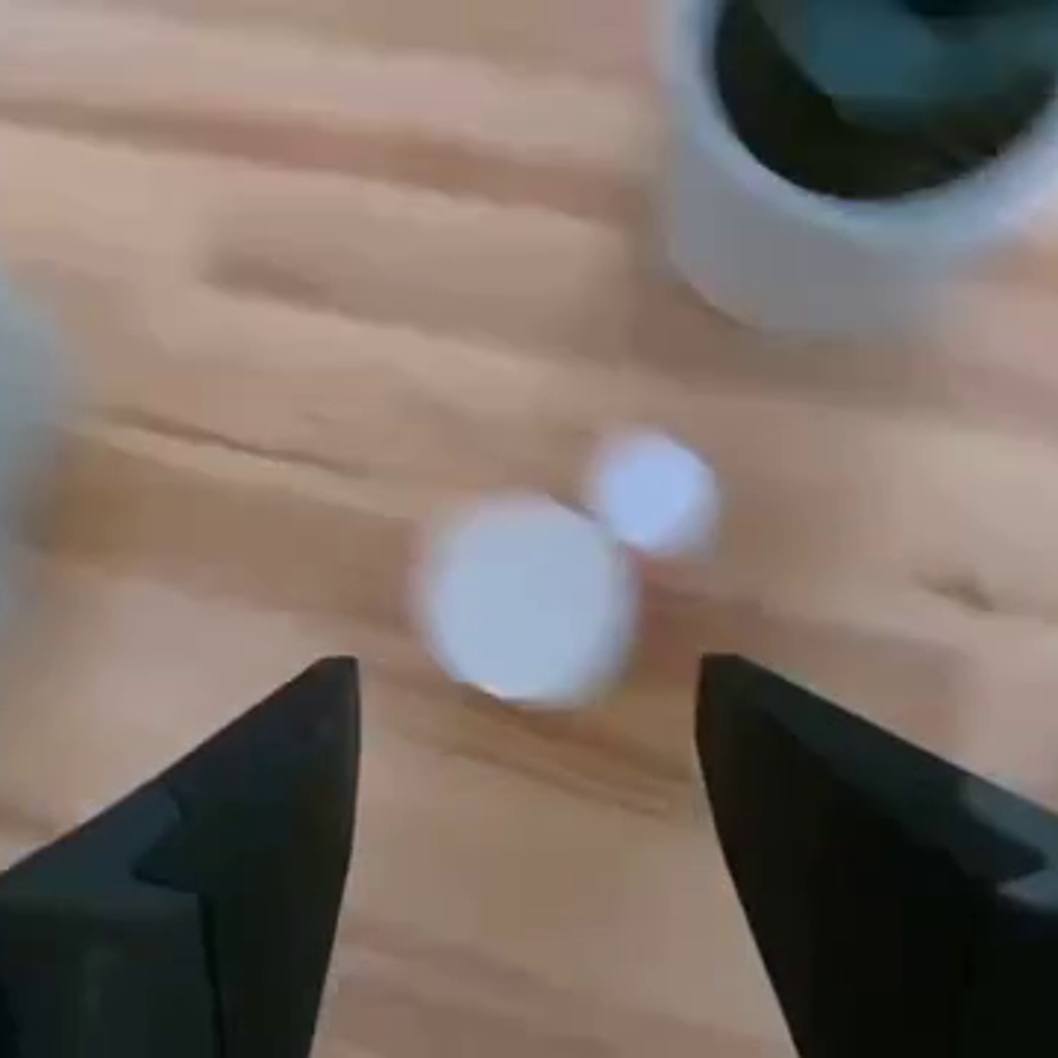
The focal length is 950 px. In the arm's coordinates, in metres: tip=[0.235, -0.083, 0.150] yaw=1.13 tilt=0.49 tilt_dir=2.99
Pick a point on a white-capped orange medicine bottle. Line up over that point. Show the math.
White-capped orange medicine bottle: at (524, 598)
Going straight down, the gripper lands at: (571, 665)
Gap right in the image ≈ -0.010 m
Gap up in the image ≈ 0.014 m
Image right, in the arm's axes = (cos(yaw), sin(yaw)) = (cos(1.13), sin(1.13)) = (0.427, 0.904)
Image up, in the arm's axes = (-sin(yaw), cos(yaw)) = (-0.904, 0.427)
Move = gap right · image right + gap up · image up = -0.010 · (0.427, 0.904) + 0.014 · (-0.904, 0.427) = (-0.017, -0.003) m
Target = tip + move = (0.235, -0.083) + (-0.017, -0.003) = (0.218, -0.086) m
Distance to move = √((-0.017)² + (-0.003)²) = 0.017 m
Lined up already (within 0.02 m)? 0.017 < 0.02, so yes
